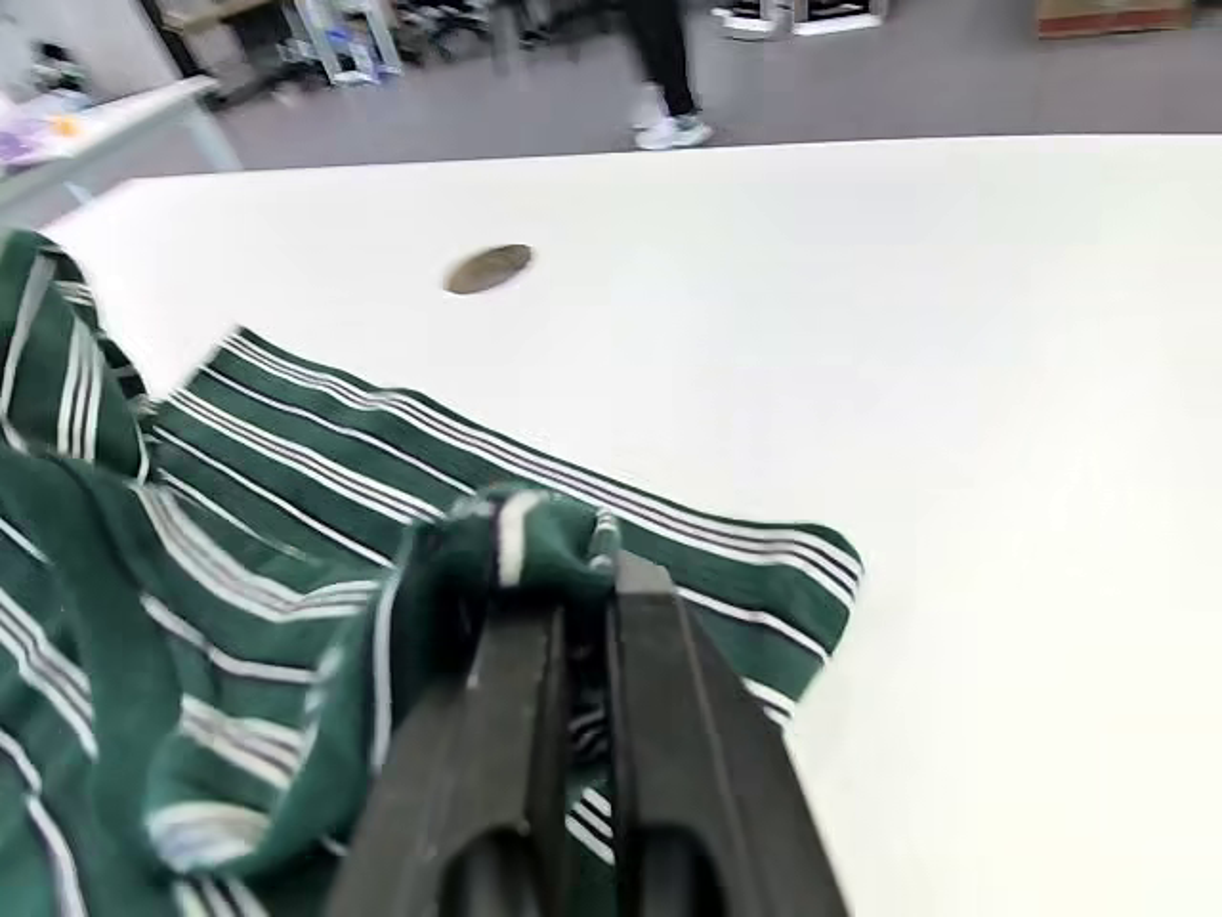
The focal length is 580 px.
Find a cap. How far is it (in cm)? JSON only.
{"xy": [489, 270], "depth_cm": 33.2}
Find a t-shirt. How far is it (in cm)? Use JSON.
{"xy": [230, 554], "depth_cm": 20.0}
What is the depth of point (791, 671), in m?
0.144
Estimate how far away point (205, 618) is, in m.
0.175
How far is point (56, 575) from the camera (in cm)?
17.9
